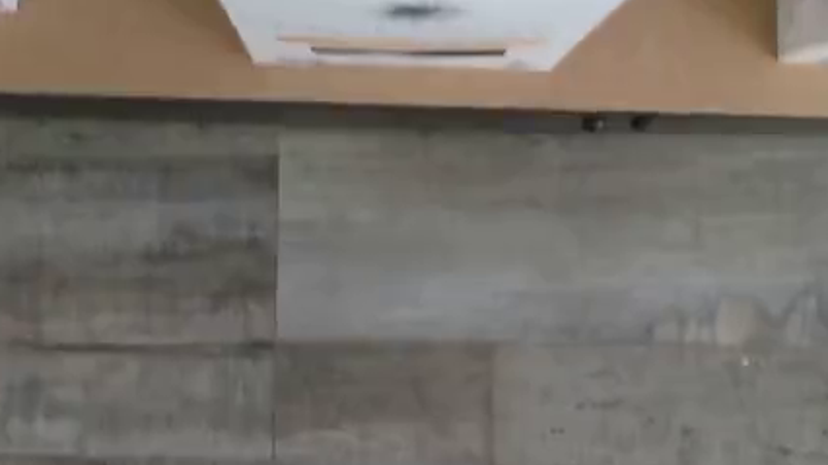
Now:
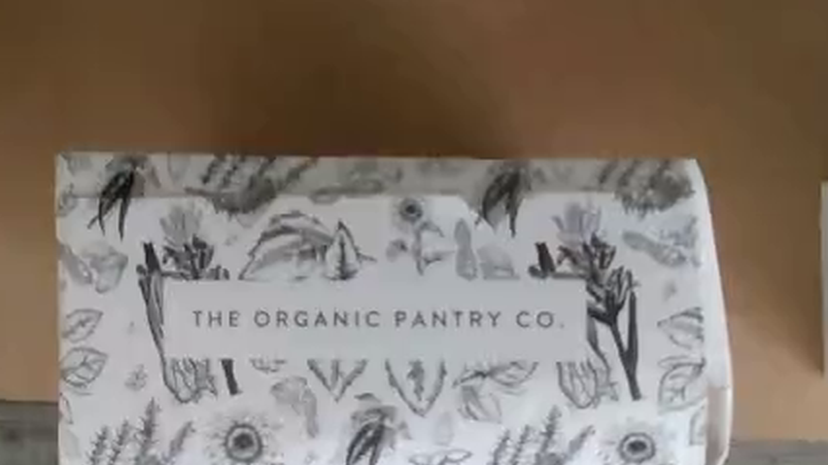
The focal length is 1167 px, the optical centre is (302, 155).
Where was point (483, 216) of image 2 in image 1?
out of view
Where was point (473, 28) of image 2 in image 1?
out of view
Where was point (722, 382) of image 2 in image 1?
out of view
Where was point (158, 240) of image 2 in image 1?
out of view
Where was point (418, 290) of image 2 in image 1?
out of view
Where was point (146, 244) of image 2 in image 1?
out of view
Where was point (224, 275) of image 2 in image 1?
out of view
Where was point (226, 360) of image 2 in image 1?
out of view
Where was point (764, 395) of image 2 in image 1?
[728, 76]
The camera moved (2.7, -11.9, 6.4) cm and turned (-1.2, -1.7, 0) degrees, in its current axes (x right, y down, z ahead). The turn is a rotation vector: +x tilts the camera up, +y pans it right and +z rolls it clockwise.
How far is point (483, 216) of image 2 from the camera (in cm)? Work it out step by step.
In image 1: out of view, so can't triangulate
Depth by eye ≈ 20.9 cm
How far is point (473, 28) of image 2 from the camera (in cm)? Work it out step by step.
In image 1: out of view, so can't triangulate
Depth by eye ≈ 40.2 cm
